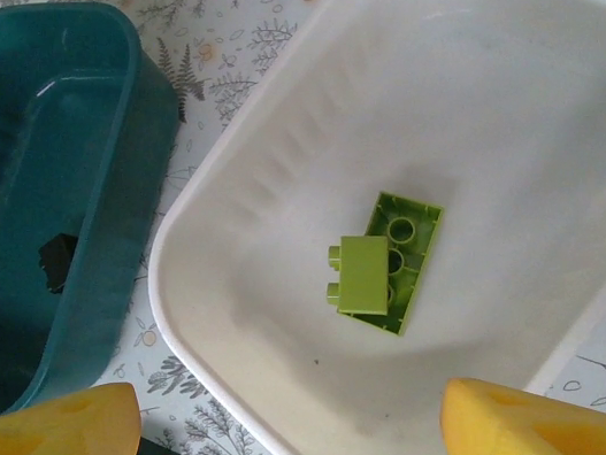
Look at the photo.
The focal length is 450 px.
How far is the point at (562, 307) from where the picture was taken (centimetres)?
~17.6 centimetres
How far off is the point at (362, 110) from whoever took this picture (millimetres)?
~260 millimetres
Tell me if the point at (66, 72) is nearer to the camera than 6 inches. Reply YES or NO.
NO
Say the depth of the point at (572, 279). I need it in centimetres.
~19.3 centimetres
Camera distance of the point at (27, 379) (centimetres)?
~28.0 centimetres
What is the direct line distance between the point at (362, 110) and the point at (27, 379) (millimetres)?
~271 millimetres
